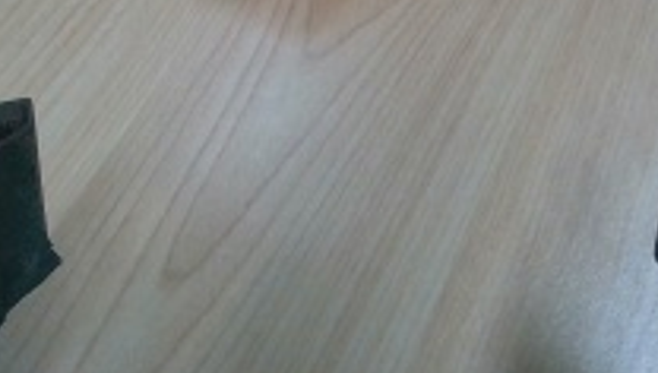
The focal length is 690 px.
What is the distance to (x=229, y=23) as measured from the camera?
0.16 m

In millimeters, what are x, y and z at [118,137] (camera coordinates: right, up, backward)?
(-47, 11, -150)

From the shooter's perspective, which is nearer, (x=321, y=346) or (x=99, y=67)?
(x=321, y=346)

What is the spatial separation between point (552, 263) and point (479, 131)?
0.03 m

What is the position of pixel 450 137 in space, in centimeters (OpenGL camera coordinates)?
(2.5, 1.0, -14.5)

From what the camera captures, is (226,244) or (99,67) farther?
(99,67)

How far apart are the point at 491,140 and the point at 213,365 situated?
0.07 m

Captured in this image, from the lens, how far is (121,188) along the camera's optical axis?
14.4cm

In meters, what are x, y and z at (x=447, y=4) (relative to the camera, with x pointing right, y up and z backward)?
(0.028, 0.043, -0.162)

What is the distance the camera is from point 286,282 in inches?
5.21

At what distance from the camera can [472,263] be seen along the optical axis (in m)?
0.13

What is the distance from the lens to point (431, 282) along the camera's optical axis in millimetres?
131

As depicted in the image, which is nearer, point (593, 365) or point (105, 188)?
point (593, 365)

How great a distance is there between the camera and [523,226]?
0.14 m

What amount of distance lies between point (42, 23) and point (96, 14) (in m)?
0.01

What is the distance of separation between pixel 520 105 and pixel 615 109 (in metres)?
0.02

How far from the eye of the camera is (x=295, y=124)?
0.15m

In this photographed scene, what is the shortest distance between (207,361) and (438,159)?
0.06 m

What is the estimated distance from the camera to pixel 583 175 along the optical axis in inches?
5.48

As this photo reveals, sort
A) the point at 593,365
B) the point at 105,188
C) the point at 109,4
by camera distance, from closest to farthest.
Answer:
the point at 593,365
the point at 105,188
the point at 109,4

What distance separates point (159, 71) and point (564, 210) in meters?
0.09

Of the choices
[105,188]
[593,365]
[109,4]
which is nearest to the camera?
[593,365]

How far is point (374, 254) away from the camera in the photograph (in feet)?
0.44
